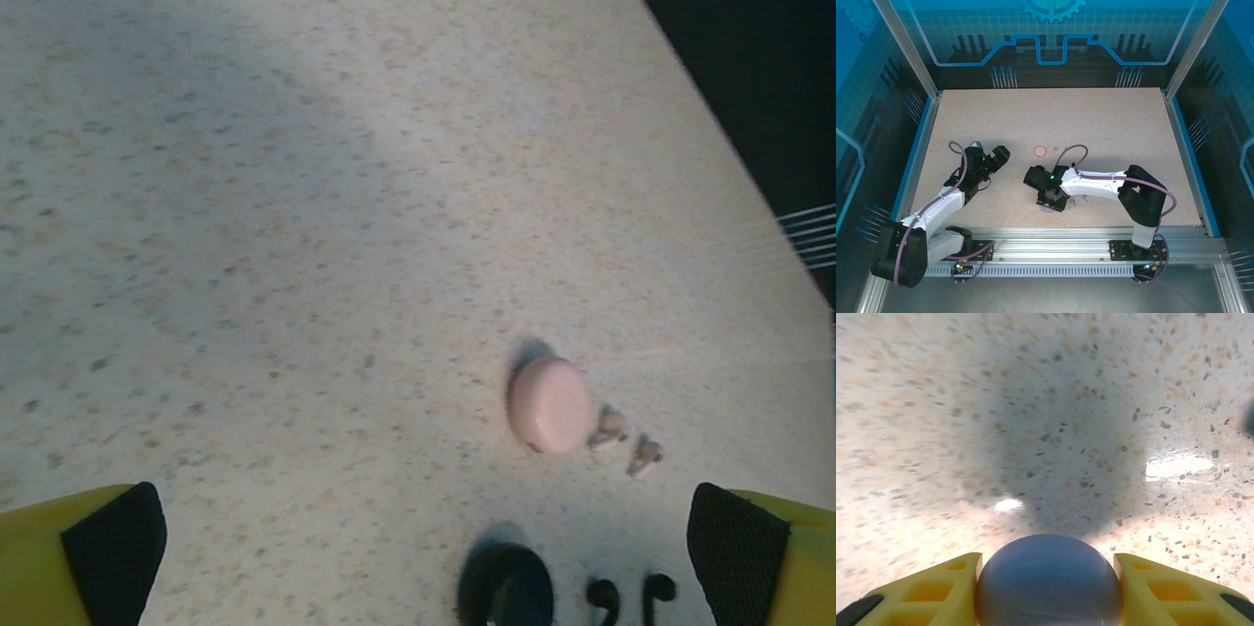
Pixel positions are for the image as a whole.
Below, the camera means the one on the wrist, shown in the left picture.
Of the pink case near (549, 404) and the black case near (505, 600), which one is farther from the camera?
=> the pink case
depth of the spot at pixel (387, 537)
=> 8.3 inches
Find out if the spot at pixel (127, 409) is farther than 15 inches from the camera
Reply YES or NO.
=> NO
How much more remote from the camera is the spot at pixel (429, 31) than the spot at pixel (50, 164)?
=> 4.7 inches
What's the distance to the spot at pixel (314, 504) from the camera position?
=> 7.6 inches
